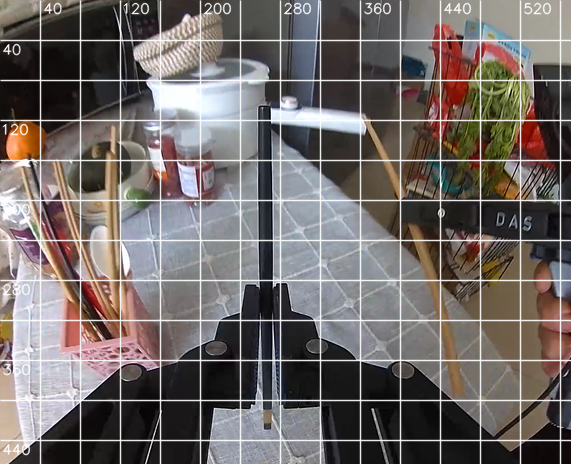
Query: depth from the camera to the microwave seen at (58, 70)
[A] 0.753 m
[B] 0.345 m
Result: B
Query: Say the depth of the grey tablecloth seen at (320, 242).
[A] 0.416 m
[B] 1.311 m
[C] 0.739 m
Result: A
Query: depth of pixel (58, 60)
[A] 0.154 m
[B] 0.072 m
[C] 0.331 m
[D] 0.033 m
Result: C
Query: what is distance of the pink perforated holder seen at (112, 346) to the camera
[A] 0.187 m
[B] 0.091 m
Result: A
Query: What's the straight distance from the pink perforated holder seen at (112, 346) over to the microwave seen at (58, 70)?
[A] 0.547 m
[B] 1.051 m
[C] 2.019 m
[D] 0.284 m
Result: A
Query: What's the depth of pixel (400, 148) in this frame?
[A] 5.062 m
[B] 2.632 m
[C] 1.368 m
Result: C
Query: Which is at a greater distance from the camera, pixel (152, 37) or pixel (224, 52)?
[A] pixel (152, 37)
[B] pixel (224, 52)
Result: B
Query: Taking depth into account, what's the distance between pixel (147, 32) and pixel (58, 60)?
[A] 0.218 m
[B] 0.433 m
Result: A
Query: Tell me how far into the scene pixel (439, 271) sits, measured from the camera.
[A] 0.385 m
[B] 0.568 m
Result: B
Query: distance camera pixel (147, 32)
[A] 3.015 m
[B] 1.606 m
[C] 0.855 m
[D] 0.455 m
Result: D
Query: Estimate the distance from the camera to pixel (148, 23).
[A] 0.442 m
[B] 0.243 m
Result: A
